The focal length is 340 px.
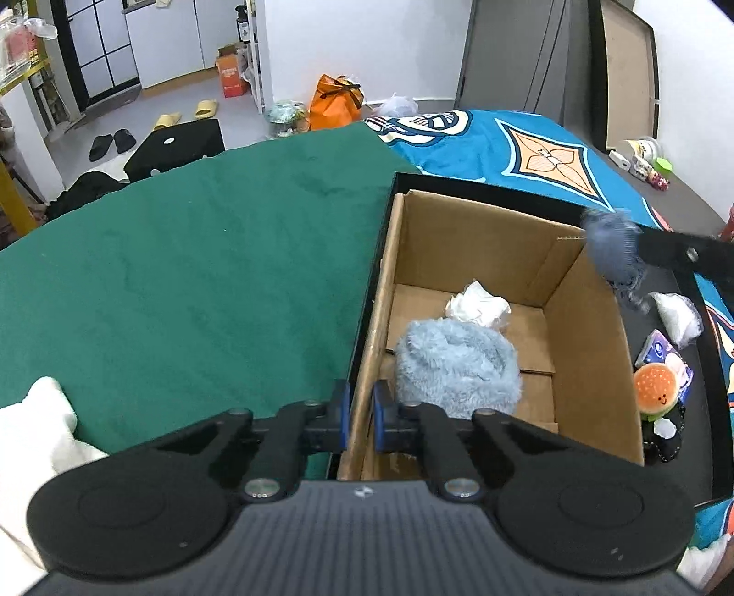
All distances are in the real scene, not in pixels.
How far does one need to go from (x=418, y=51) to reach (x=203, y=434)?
64.13 inches

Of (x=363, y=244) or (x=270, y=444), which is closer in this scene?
(x=270, y=444)

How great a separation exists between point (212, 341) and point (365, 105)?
1316 millimetres

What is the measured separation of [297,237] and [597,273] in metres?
0.28

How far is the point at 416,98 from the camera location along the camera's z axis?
1398mm

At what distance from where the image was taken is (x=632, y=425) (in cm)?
13.5

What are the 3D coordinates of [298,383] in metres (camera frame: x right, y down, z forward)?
(-0.048, 0.059, 0.253)

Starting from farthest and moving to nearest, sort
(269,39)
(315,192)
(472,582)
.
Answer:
(269,39), (315,192), (472,582)

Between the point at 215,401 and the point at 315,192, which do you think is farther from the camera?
the point at 315,192

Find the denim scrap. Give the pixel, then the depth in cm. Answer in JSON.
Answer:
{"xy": [615, 250], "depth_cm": 15.6}

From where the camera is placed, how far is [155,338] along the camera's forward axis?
27.2cm

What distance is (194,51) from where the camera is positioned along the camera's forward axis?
1.62 meters

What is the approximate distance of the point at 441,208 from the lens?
0.755ft

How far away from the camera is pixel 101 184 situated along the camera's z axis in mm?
837

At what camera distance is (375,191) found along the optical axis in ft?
1.27

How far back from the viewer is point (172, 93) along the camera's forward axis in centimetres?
168.9

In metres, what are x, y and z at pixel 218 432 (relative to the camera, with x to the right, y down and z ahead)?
(-0.039, 0.034, 0.082)

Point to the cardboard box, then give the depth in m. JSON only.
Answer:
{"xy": [587, 349], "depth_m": 0.198}

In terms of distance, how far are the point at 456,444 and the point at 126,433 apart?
10.53 inches
